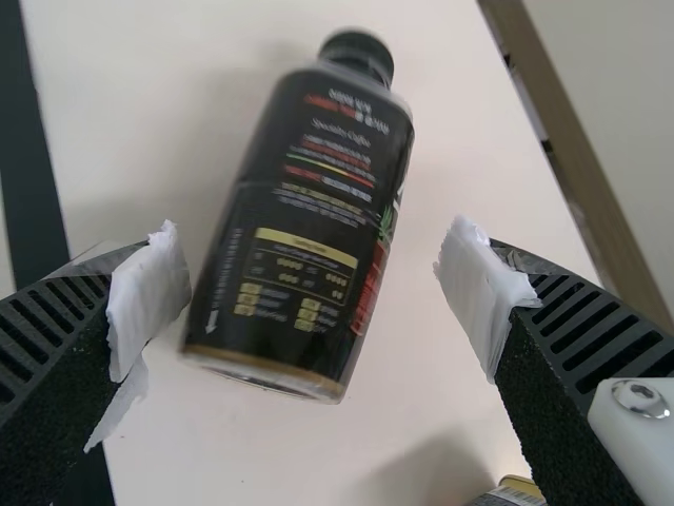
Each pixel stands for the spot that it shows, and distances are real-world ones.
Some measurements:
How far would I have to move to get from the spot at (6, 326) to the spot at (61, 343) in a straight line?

1.0 cm

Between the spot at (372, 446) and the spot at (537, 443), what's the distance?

About 13.5 cm.

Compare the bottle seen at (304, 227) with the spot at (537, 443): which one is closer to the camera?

the spot at (537, 443)

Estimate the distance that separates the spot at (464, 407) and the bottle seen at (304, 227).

Around 15.1 cm.

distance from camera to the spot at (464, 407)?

Around 21.8 cm.

